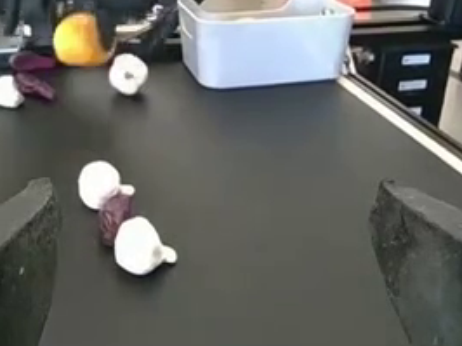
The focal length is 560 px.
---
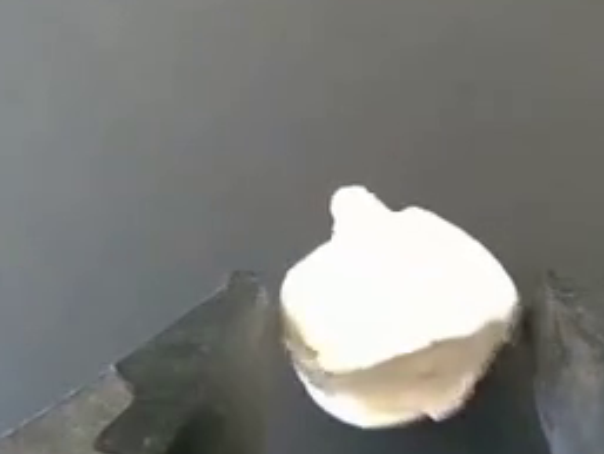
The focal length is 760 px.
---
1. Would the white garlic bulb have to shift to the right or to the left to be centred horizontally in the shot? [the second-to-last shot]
right
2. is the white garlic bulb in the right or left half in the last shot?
right
